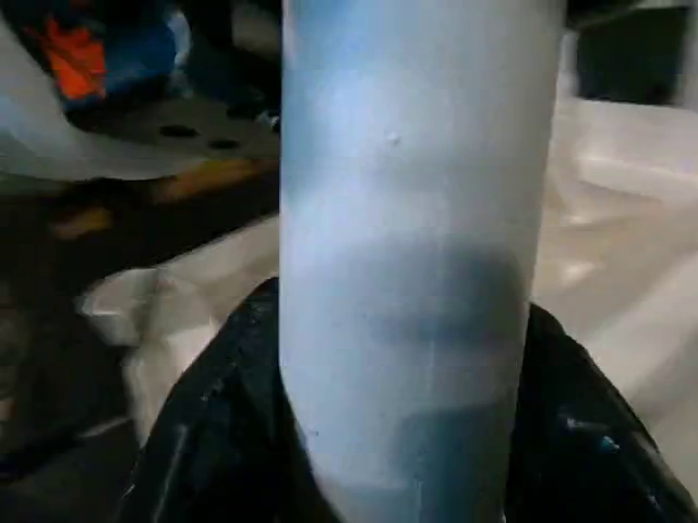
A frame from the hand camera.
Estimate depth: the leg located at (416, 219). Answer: Approximately 0.058 m.
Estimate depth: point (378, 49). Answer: Approximately 0.055 m.
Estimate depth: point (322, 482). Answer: Approximately 0.071 m.
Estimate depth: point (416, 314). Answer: Approximately 0.060 m.
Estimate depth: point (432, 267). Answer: Approximately 0.059 m.
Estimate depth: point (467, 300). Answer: Approximately 0.061 m.
